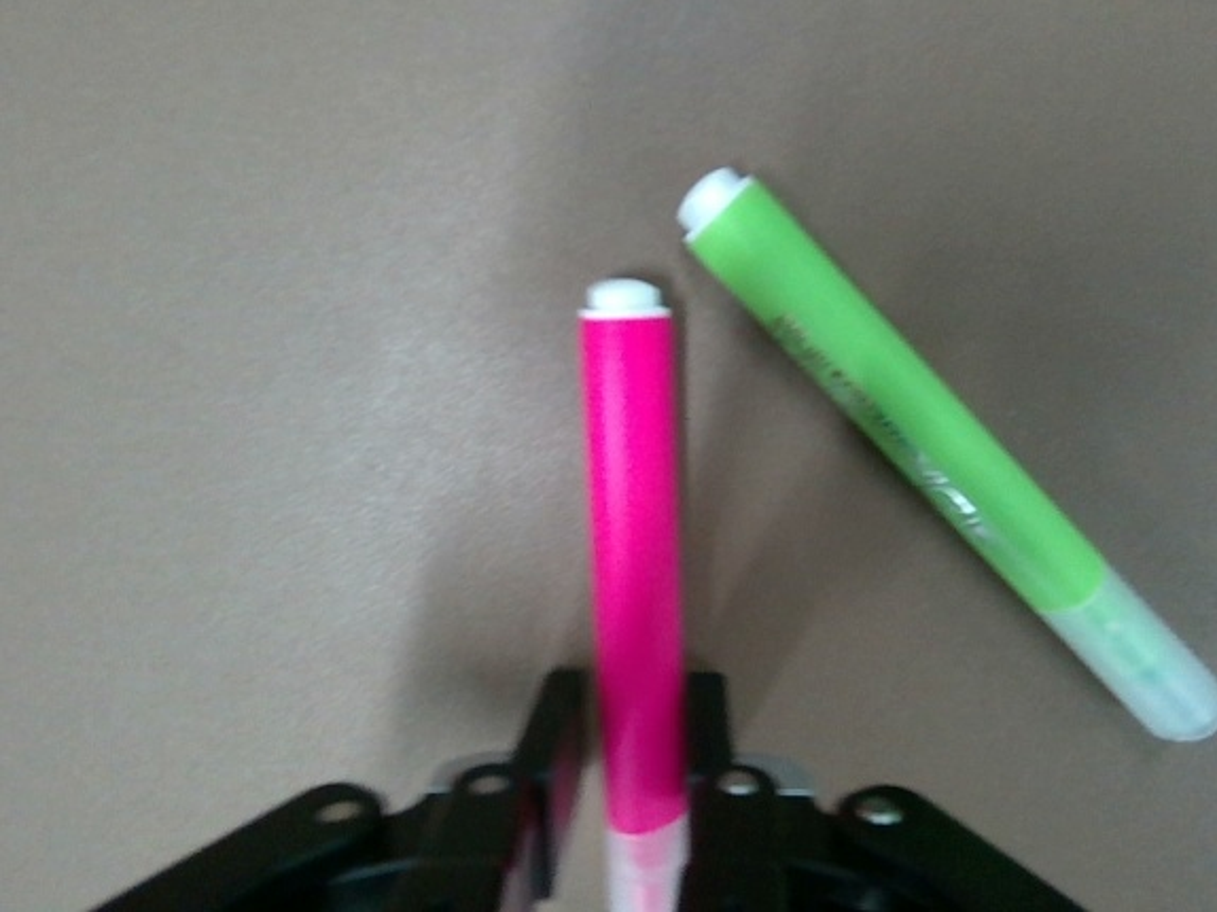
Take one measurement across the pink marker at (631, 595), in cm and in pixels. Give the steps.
Actual size ≈ 1.4 cm
Opposite edges: (594, 598), (678, 593)
Size in pixels = √((678 − 594)² + (598 − 593)²) = 84 px
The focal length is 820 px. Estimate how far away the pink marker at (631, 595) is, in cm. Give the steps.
Distance = focal length × actual size ÷ size in pixels = 820 × 1.4 ÷ 84 = 13.7 cm
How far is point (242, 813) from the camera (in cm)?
15.6
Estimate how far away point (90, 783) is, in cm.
15.5
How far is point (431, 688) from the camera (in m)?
0.15
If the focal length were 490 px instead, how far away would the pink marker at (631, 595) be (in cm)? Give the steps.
Distance = focal length × actual size ÷ size in pixels = 490 × 1.4 ÷ 84 = 8.2 cm
